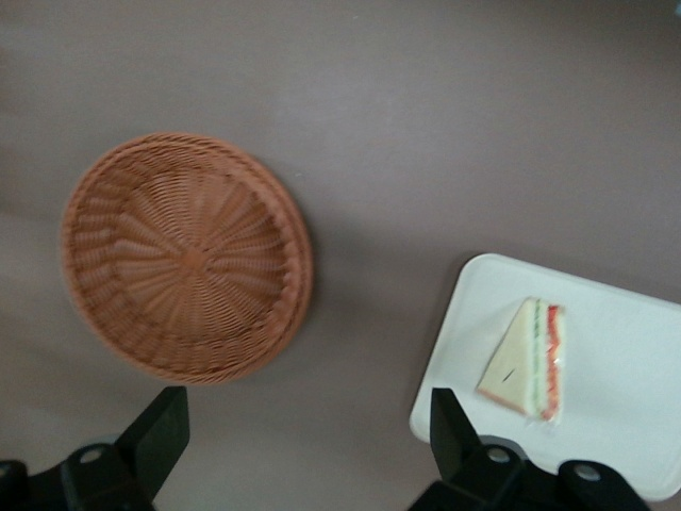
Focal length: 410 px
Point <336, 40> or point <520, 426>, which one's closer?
point <336, 40>
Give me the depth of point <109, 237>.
50.3 cm
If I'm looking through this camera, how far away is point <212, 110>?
48.3 cm
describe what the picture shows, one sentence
A top-down view of a grey surface with an empty round wicker basket on the left and a wrapped sandwich wedge on a white tray on the right, with black gripper parts along the bottom edge.
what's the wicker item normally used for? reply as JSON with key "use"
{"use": "holding or serving food such as bread or fruit"}
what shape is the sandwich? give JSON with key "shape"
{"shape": "triangular"}
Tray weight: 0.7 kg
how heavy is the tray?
0.7 kg
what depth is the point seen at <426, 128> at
47.6 cm
